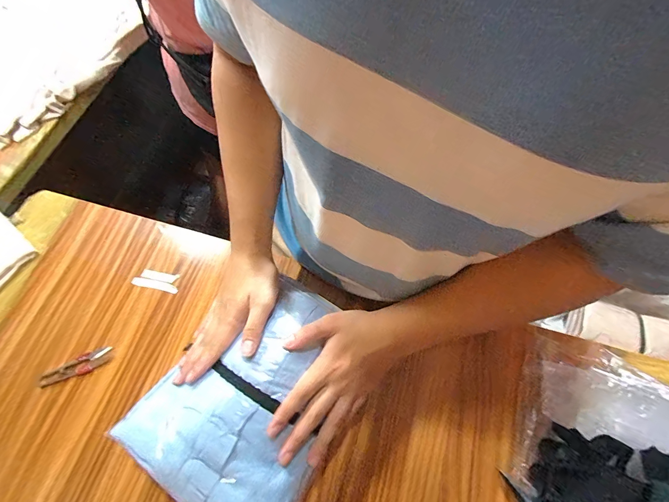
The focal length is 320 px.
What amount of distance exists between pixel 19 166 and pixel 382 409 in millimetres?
797

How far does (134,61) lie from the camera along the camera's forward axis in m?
0.775

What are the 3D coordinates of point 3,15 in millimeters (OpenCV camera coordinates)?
(-816, -581, 778)

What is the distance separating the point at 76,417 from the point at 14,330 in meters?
0.176

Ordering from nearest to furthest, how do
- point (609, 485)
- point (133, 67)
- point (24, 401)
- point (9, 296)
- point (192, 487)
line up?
1. point (192, 487)
2. point (609, 485)
3. point (24, 401)
4. point (9, 296)
5. point (133, 67)

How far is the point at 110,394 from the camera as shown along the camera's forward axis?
446mm

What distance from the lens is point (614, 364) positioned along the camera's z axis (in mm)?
399

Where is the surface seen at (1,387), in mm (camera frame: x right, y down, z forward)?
(-479, 196, 454)

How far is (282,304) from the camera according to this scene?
1.338 ft

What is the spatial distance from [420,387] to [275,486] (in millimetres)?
221

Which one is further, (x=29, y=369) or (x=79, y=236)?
(x=79, y=236)

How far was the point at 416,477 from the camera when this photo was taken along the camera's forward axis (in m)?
0.400

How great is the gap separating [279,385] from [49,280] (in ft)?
1.452

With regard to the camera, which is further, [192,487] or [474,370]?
[474,370]

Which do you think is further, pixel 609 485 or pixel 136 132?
pixel 136 132

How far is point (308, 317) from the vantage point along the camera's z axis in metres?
0.402

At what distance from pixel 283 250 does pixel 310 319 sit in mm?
167

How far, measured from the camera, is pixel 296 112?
0.225 metres

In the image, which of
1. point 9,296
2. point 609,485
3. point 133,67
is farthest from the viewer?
point 133,67

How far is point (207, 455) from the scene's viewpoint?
0.323 metres

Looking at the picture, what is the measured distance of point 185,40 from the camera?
56.1 centimetres

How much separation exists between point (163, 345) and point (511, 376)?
50.6cm

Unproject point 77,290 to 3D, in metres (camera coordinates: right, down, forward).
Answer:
(-0.412, 0.064, 0.506)
